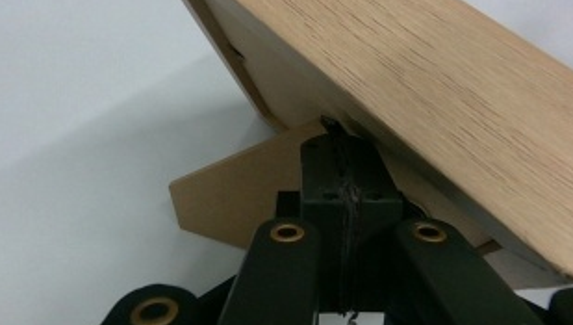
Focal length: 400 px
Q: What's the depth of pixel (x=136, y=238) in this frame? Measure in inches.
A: About 6.4 inches.
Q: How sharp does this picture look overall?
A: Slightly soft and a bit grainy
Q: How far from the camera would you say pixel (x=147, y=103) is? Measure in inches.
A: About 7.9 inches.
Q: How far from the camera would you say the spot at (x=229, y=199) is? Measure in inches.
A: About 6.0 inches.
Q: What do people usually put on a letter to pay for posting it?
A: A postage stamp
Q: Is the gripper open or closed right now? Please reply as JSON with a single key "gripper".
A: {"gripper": "closed"}
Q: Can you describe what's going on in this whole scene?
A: A black gripper with brass-coloured rings at its joints reaches in from the bottom of the view, up against a wooden object. The object has a light wood-grain face at the upper right and a flat tan piece with angled corners sticking out behind the gripper. The background is a plain pale surface with soft shadows.
